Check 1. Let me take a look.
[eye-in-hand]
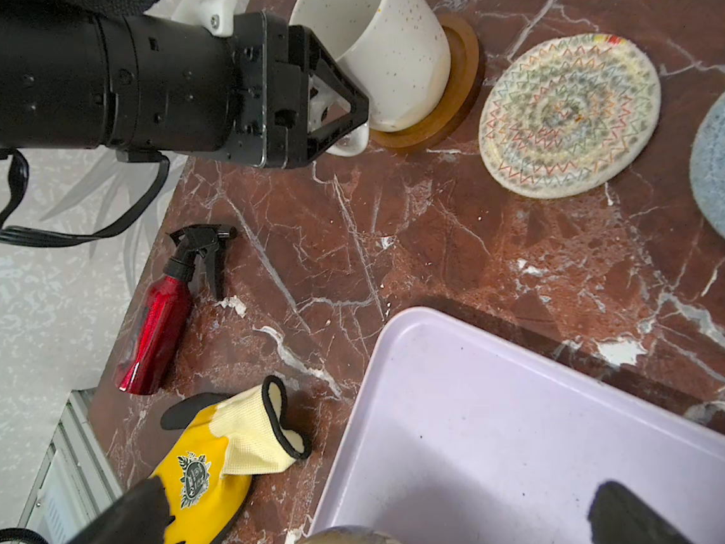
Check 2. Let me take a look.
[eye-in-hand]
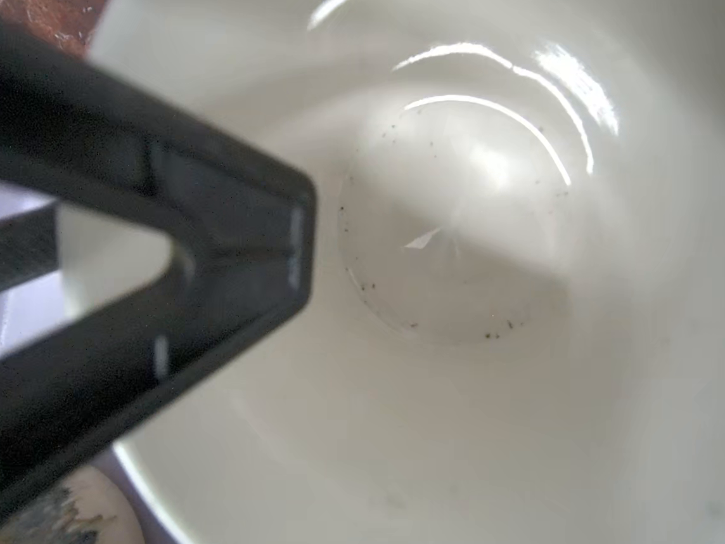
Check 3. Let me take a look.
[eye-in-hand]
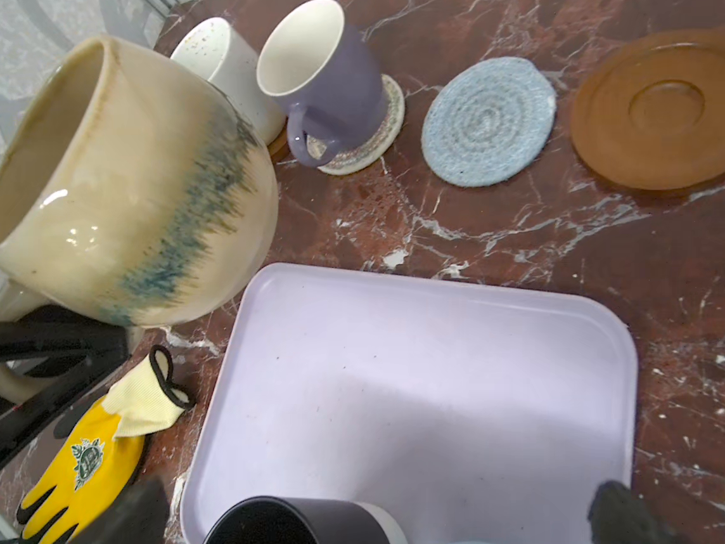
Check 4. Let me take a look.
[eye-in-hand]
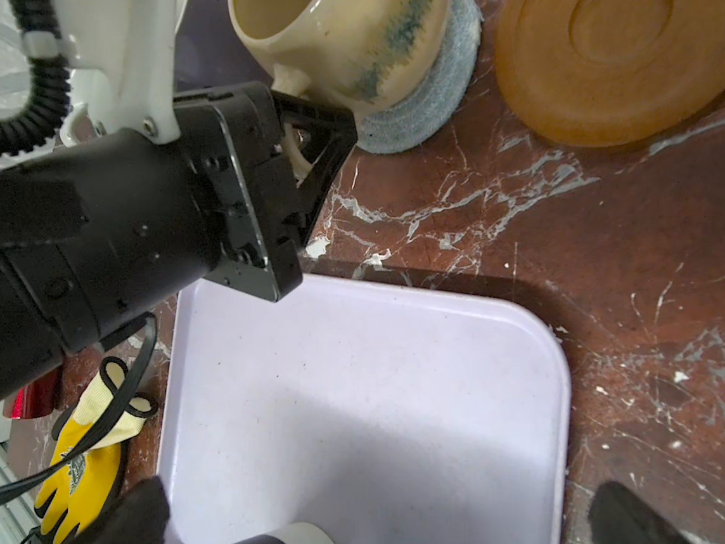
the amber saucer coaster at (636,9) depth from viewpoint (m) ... 0.181
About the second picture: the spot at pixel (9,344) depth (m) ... 0.189
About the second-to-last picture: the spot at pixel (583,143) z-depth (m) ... 0.282
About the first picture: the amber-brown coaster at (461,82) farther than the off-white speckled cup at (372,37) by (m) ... 0.059
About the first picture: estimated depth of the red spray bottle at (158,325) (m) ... 0.459
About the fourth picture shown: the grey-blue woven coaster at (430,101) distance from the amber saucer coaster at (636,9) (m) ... 0.102
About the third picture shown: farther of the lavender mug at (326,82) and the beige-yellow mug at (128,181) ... lavender mug
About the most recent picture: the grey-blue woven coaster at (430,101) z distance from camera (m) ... 0.240
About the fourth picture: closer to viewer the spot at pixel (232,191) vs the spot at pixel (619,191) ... spot at pixel (232,191)
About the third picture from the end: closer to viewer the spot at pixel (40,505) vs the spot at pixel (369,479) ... spot at pixel (369,479)
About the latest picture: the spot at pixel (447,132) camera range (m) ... 0.240
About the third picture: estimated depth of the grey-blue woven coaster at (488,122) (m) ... 0.329
